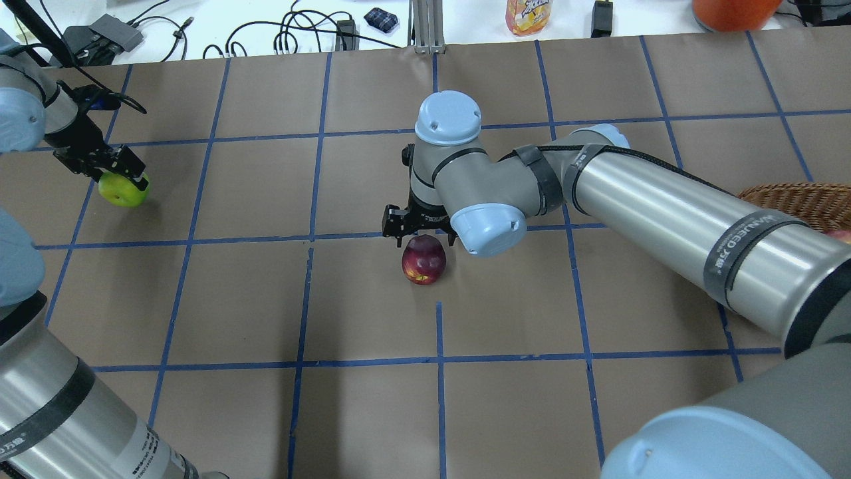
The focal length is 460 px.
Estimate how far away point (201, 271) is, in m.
0.875
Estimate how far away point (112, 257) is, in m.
0.900
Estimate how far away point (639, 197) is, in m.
0.419
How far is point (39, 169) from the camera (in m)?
0.996
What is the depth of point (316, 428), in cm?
74.9
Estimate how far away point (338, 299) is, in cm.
83.9
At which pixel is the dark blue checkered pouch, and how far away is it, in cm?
(385, 21), 121.0 cm
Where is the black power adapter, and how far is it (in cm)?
(352, 42), 116.6 cm
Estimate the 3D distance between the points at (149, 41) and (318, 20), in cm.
46.1
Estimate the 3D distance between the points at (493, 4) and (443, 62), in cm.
31.8
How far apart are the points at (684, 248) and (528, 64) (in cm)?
78.1
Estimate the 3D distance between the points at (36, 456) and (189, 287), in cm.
51.8
